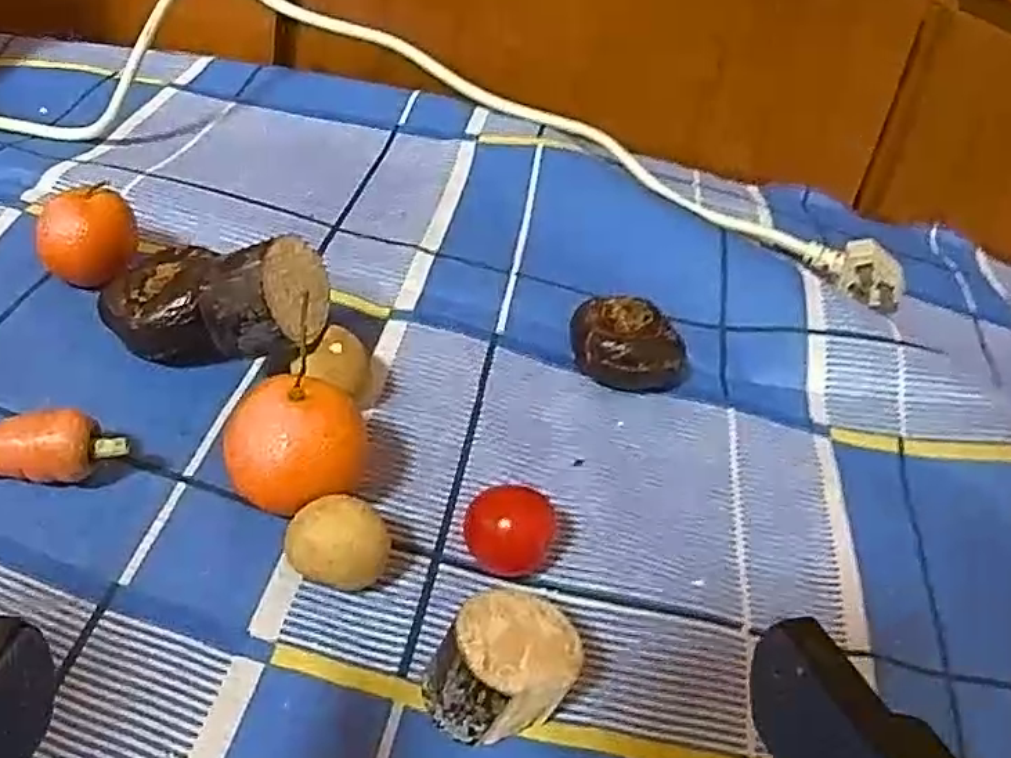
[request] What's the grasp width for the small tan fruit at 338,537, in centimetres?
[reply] The small tan fruit at 338,537: about 2.7 cm.
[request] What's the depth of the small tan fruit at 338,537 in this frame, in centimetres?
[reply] Roughly 20.9 cm.
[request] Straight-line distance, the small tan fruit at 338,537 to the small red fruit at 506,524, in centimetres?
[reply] About 4.6 cm, straight-line.
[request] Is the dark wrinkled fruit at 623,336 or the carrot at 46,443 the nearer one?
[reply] The carrot is in front.
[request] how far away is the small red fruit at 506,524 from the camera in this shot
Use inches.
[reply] The small red fruit at 506,524 sits about 8.8 in away.
